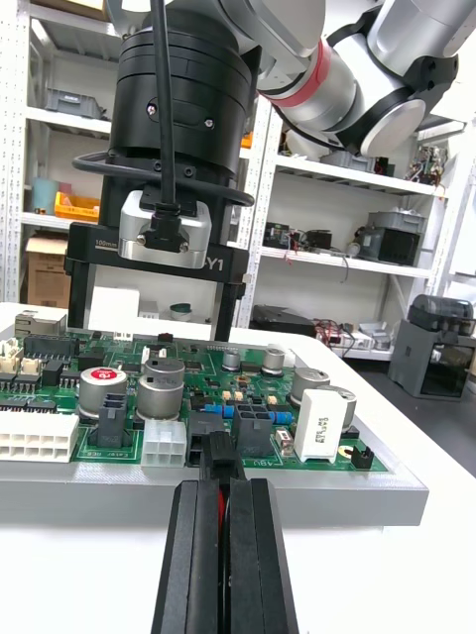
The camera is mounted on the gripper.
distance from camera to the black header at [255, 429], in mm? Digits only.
150
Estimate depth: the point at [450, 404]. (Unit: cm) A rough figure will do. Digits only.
257
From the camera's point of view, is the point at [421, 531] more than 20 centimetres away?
yes
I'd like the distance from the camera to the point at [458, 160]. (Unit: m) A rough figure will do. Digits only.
2.65
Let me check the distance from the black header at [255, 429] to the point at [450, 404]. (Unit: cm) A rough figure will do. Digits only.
286
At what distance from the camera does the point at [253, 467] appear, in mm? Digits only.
145
